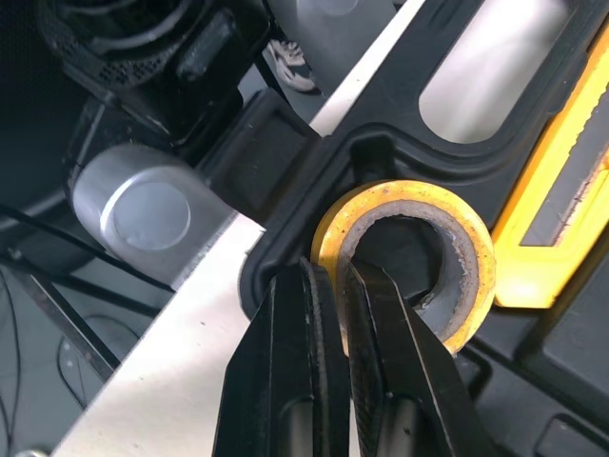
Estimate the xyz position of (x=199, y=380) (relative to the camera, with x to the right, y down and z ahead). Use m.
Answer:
(-0.035, 0.052, 0.128)

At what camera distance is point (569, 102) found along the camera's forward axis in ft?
0.35

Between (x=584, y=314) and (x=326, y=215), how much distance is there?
0.243 feet

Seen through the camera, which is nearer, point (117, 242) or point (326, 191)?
point (326, 191)

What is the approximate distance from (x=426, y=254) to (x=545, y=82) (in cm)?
6.3

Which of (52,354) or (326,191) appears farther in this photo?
(52,354)

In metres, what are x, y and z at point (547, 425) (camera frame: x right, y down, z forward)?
(0.067, 0.054, 0.101)

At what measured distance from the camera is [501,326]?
106 mm

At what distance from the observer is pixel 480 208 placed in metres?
0.11

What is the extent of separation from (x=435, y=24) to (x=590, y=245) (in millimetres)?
78

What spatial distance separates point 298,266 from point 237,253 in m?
0.05

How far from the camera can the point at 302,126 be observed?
0.10m

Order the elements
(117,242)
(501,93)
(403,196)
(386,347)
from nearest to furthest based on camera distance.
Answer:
(386,347)
(403,196)
(501,93)
(117,242)

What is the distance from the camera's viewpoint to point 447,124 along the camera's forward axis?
12.5 cm

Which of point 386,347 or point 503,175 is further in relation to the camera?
point 503,175

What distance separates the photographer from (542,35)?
125 millimetres

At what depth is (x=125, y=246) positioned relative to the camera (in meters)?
0.27

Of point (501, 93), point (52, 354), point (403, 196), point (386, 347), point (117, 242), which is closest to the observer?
point (386, 347)

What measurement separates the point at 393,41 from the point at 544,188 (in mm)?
73

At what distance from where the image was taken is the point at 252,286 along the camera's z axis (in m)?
0.10

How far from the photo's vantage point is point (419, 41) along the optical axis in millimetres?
109

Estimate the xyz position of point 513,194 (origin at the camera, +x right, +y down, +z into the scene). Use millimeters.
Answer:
(62, -10, 109)

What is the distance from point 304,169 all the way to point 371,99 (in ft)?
0.09
